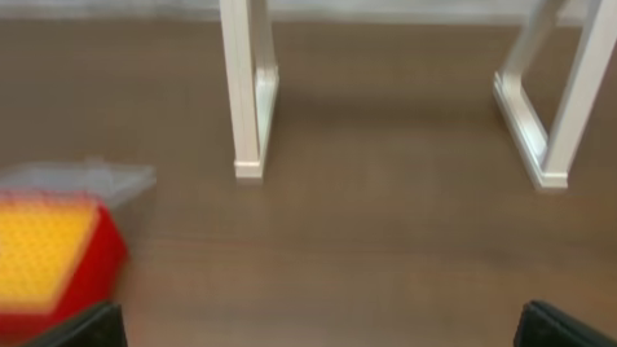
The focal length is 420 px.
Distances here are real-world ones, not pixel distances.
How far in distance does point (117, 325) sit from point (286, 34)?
548 mm

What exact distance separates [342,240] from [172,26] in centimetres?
43.2

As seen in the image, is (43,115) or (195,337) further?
(43,115)

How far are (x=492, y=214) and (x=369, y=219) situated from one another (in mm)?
110

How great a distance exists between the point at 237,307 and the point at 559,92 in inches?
17.32

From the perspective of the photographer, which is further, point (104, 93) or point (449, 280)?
point (104, 93)

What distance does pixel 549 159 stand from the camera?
1.237 ft

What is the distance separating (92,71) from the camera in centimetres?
53.2

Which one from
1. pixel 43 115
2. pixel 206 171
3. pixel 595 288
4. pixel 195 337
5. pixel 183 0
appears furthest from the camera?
pixel 183 0

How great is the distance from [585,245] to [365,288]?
0.191 metres

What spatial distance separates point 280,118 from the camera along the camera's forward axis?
0.467 meters

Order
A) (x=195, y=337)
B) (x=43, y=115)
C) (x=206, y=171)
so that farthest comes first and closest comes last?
(x=43, y=115) > (x=206, y=171) > (x=195, y=337)

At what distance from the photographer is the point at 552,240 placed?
35.1 cm

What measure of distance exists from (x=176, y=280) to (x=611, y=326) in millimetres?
324

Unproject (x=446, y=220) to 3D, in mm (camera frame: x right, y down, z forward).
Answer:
(121, 41, 367)

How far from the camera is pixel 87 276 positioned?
29.2cm

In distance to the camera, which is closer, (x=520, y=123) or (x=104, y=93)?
(x=520, y=123)

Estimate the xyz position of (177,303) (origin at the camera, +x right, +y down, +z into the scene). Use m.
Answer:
(-0.097, 0.097, 0.318)

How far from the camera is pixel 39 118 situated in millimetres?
471

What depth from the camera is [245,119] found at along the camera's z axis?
371 mm

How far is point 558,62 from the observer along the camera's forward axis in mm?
538

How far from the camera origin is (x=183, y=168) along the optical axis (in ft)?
1.361

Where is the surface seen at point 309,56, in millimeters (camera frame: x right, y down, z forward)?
(2, -152, 553)
